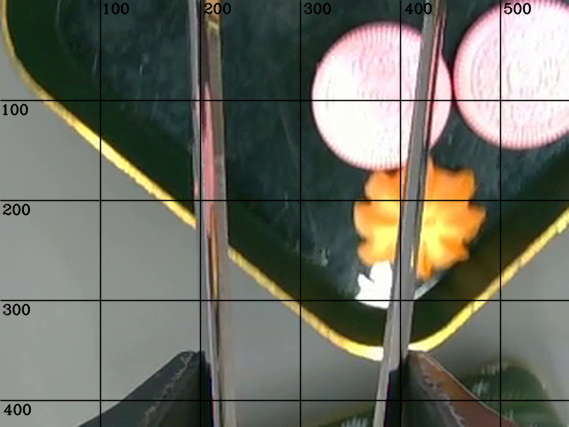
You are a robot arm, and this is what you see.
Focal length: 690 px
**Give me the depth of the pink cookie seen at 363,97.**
Around 0.225 metres.

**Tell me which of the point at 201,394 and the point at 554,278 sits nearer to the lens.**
The point at 201,394.

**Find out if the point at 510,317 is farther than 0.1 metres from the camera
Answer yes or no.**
Yes.

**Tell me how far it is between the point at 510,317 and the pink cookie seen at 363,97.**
Around 0.098 metres.

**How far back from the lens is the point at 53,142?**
Around 0.252 metres.

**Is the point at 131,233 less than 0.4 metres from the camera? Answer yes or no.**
Yes.

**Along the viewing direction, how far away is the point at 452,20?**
Around 0.224 metres.

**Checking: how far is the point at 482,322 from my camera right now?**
Around 0.250 metres.

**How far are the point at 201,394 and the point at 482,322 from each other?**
Around 0.145 metres.

